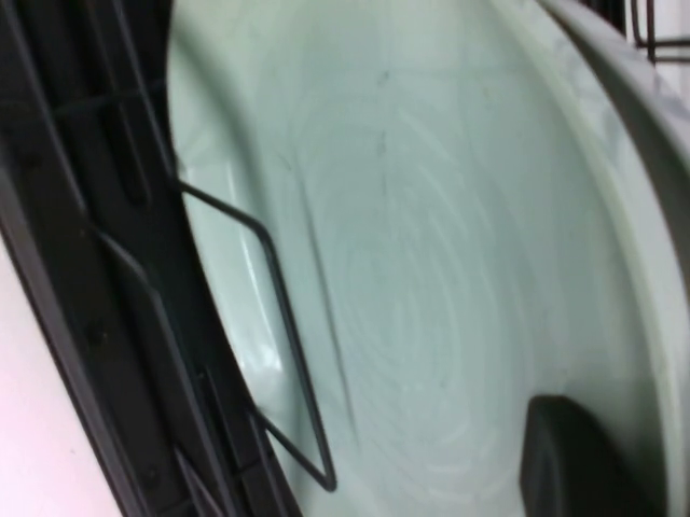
**Give the 3D distance separating the surface at column 95, row 484 and the surface at column 552, row 392. (Unit: inches)**
Roughly 8.9 inches.

**Check if the surface at column 552, row 392 is closer to camera than the surface at column 95, row 484. Write 1 for yes and 0 for no.**
1

**Need the farther of the surface at column 610, row 455 and the surface at column 57, row 489 from the camera.**
The surface at column 57, row 489.

**For this image, determine the depth of the surface at column 534, row 500. (Unit: inches)**
Roughly 4.2 inches.

**Compute the depth of the surface at column 79, row 461 in camera coordinates. (Unit: inches)**
Roughly 10.9 inches.

**From where this photo was taken, how far away is the surface at column 58, row 383? (Unit: inches)**
Roughly 10.4 inches.

